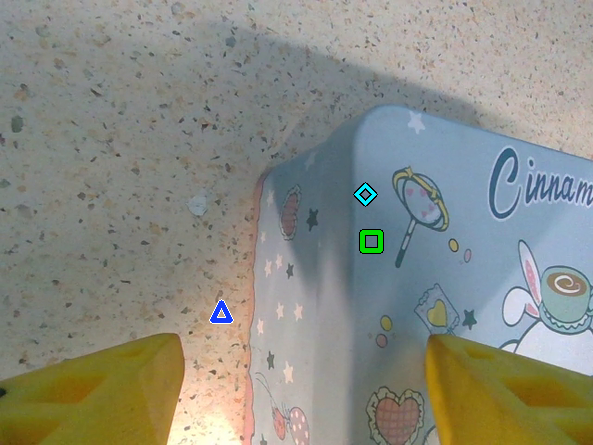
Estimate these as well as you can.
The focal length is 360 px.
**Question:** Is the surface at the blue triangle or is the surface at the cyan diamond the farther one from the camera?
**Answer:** The surface at the blue triangle is farther.

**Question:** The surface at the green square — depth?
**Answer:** Roughly 85 millimetres.

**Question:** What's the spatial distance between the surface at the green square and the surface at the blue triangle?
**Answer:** My estimate is 81 millimetres.

